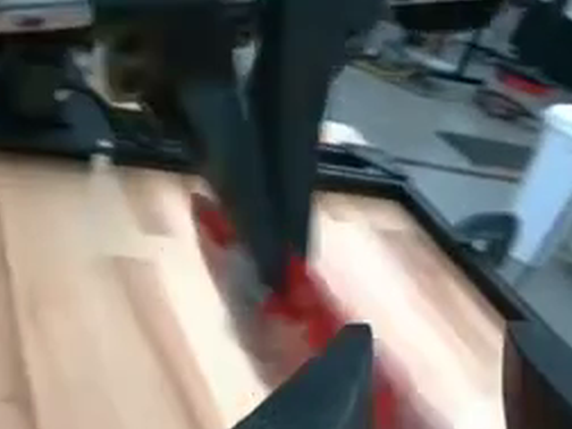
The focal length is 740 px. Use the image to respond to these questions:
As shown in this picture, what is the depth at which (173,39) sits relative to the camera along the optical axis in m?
0.19

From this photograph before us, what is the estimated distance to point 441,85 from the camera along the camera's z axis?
4.74 meters

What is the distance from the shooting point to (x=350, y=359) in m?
0.09

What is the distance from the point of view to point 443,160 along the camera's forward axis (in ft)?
11.44

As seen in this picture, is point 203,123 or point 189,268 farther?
point 189,268

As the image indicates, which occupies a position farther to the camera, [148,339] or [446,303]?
[446,303]

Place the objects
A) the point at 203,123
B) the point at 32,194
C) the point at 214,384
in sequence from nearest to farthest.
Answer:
1. the point at 203,123
2. the point at 214,384
3. the point at 32,194

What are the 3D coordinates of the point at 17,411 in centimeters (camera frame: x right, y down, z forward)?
(-12.8, 9.5, 37.0)

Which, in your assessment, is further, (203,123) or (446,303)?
(446,303)

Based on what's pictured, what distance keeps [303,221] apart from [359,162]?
59.0 cm

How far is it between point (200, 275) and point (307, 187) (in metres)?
0.34

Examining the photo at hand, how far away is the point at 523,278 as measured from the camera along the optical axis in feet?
8.94

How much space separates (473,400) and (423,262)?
0.18 meters

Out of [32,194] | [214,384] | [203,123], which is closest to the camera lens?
[203,123]

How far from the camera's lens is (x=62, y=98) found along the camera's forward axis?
612 mm

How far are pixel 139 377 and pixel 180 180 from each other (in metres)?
0.25

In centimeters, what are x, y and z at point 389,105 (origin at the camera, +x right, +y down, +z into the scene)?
(56.7, -58.7, 393.6)

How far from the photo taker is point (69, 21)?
0.19 meters

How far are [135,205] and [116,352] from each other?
17.1cm

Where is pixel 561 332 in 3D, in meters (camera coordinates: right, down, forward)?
(0.947, 0.405, 2.415)

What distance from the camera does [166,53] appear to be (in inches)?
7.39

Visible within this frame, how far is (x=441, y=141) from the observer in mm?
3728
